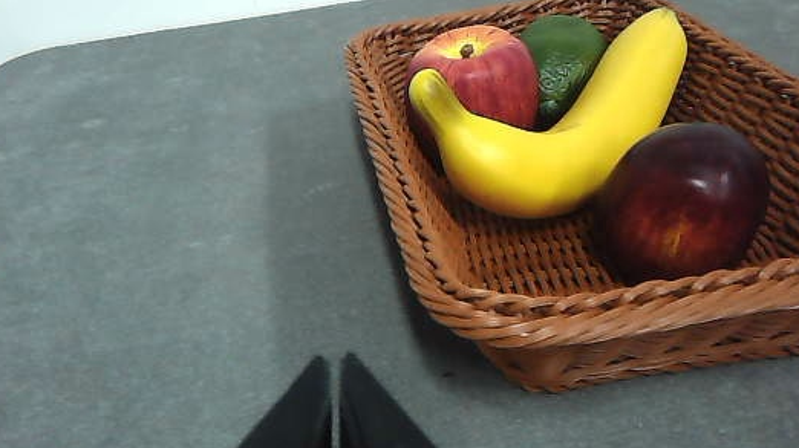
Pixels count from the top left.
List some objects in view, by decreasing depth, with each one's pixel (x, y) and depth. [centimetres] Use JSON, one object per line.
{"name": "green avocado", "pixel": [565, 51], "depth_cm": 38.3}
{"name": "dark red apple", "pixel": [487, 68], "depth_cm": 34.1}
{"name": "yellow banana", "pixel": [502, 168], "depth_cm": 29.5}
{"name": "dark red apple", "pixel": [686, 199], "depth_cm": 25.6}

